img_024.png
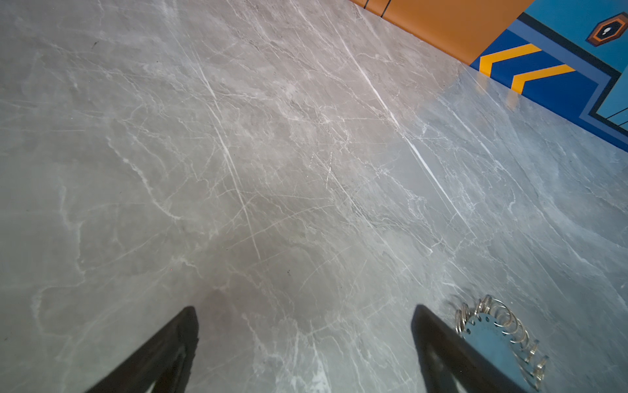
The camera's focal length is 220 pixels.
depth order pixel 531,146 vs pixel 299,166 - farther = pixel 531,146
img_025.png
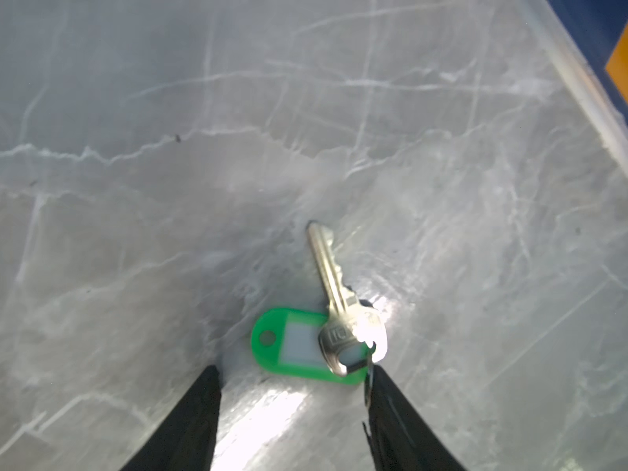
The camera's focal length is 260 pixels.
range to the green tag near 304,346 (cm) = 9.8
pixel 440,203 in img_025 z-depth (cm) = 10.1
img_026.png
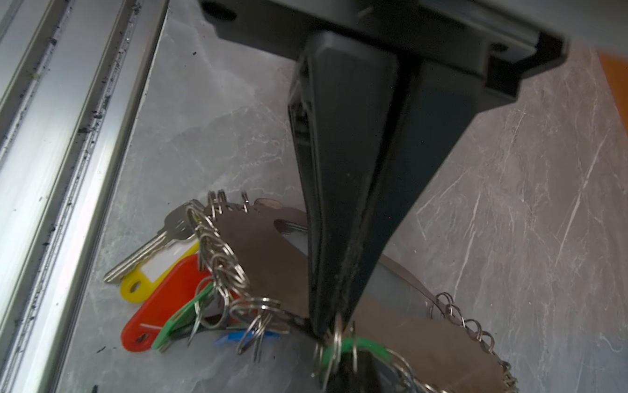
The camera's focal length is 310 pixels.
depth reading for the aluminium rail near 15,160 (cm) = 16.9
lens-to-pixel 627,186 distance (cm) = 42.7
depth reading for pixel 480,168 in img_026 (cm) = 29.8
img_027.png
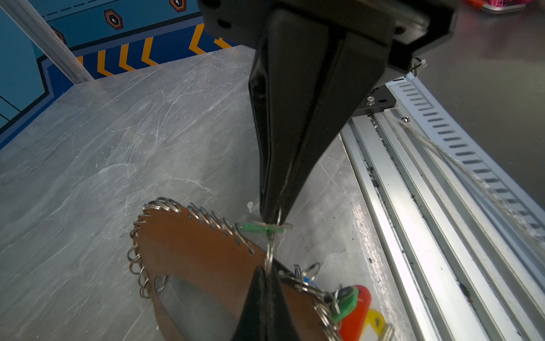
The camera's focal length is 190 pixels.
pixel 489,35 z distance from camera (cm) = 32.2
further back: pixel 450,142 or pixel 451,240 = pixel 450,142
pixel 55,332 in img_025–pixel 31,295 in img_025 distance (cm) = 1.4
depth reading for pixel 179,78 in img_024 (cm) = 21.0
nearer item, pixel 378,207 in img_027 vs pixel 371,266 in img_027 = pixel 371,266 in img_027
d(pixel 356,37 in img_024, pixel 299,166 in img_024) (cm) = 23.6
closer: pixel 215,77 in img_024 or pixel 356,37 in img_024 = pixel 215,77 in img_024
